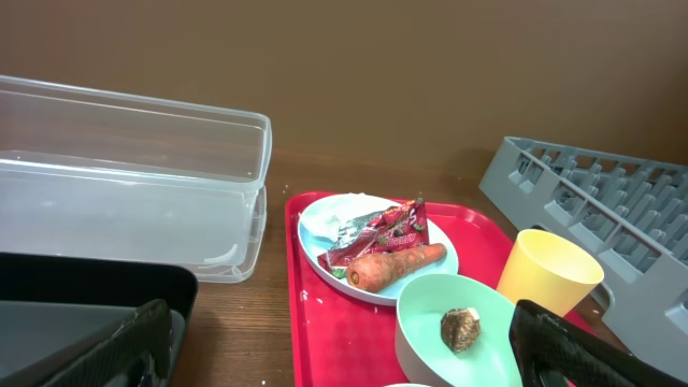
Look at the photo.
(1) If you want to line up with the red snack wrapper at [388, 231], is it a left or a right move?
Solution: That's right.
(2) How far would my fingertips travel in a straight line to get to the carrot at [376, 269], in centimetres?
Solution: My estimate: 23.2 centimetres.
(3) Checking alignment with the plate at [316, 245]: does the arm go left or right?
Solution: Easy: left.
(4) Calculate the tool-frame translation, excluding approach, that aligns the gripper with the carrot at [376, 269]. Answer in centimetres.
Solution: Aligning the claw with the carrot at [376, 269] in the gripper's own frame takes 2.9 centimetres right and 13.1 centimetres down.
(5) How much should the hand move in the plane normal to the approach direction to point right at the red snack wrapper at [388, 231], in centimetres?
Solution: Move the gripper 4.6 centimetres right and 12.6 centimetres down.
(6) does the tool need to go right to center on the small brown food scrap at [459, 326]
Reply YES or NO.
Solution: YES
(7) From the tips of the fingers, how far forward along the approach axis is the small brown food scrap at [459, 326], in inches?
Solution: Still 5.6 inches.
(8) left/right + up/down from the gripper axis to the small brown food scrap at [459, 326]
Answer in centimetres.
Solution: Shift 9.6 centimetres right and 15.5 centimetres down.
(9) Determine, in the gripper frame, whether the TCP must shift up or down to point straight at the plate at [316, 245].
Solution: To aim directly at the plate at [316, 245], the end effector must shift, in its own frame, down.
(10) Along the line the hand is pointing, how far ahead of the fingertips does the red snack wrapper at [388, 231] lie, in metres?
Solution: 0.244 metres ahead.
